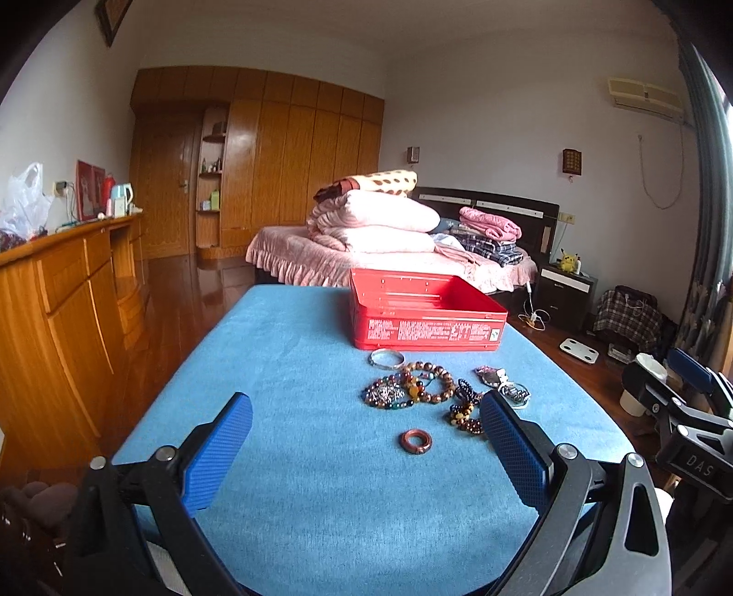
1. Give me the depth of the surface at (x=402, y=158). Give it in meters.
Approx. 3.544 meters.
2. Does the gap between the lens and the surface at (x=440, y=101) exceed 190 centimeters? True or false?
True.
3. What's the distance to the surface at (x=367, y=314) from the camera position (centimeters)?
Approx. 38.8 centimeters.
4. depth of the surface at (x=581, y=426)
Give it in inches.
Approx. 10.0 inches.
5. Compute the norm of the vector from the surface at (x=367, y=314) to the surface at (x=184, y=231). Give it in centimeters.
Approx. 385.5 centimeters.
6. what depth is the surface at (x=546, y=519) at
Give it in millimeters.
Approx. 41 millimeters.
